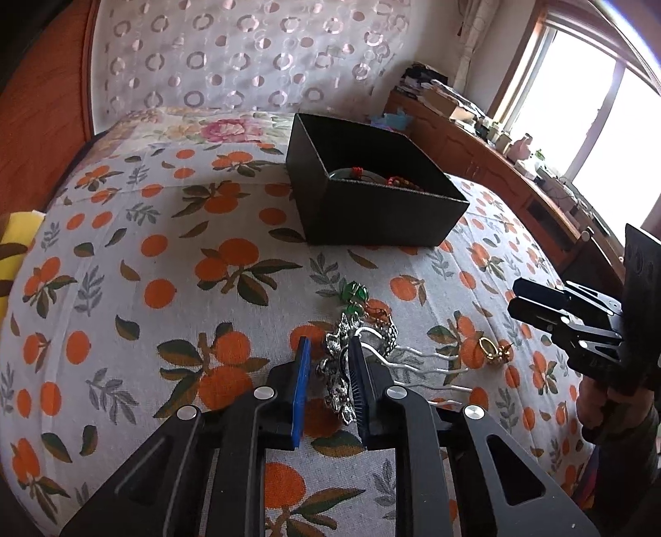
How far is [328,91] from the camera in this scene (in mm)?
1596

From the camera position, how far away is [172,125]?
770 mm

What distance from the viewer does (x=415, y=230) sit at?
0.191 metres

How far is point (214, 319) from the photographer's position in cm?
12.7

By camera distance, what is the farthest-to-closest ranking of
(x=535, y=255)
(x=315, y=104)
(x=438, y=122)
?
(x=315, y=104), (x=438, y=122), (x=535, y=255)

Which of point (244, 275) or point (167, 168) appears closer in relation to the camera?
point (244, 275)

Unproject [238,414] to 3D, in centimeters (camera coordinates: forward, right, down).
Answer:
(6.5, -2.7, 4.0)

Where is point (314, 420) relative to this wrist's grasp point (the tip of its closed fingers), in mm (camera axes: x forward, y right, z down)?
(-20, -7, 33)

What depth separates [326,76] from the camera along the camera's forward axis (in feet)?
4.876

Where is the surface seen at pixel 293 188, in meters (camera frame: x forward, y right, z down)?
(0.210, -0.032, -0.080)

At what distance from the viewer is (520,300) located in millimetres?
153

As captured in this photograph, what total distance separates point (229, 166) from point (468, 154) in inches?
60.86

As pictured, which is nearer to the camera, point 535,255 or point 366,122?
point 535,255

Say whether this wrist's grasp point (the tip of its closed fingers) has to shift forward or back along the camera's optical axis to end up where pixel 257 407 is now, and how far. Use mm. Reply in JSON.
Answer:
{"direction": "back", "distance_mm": 61}

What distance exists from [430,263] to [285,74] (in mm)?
1974

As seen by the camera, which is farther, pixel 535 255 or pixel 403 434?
pixel 535 255

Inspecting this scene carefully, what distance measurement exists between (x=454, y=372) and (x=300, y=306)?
109 mm

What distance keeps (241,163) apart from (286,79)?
186.1 centimetres

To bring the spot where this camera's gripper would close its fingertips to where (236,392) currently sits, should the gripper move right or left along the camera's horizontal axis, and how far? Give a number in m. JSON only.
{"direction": "left", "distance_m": 0.045}

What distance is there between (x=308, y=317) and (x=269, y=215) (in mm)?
89

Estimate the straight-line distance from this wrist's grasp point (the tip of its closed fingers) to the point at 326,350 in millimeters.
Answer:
5

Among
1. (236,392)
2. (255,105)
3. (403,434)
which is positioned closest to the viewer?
(403,434)

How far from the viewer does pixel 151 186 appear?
0.574 ft

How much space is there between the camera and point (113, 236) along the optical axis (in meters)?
0.135

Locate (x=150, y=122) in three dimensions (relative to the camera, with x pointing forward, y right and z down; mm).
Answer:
(725, -775, -683)

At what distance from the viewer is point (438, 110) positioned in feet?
4.513

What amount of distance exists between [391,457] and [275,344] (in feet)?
0.287
